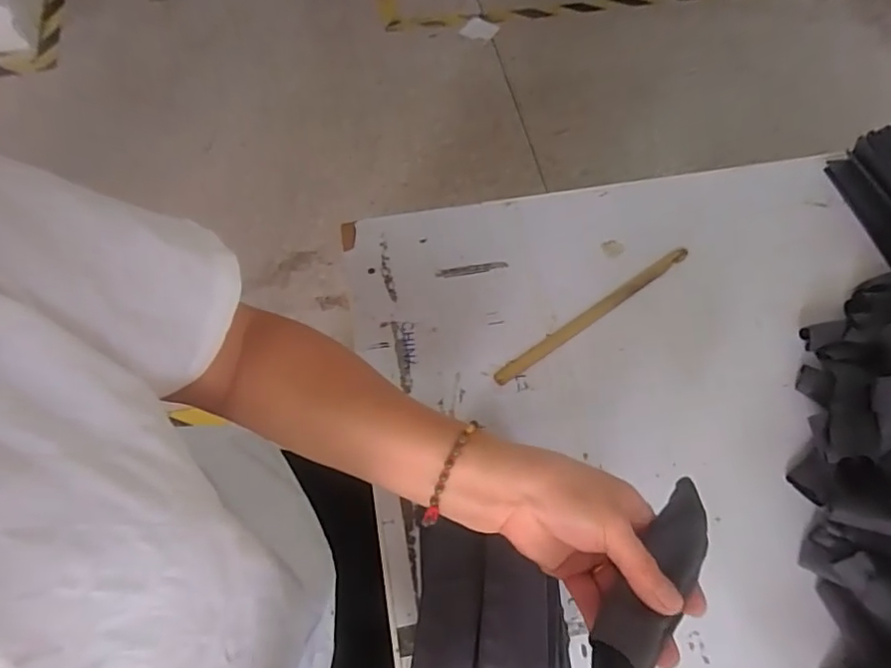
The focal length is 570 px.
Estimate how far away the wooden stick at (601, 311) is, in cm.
60.5
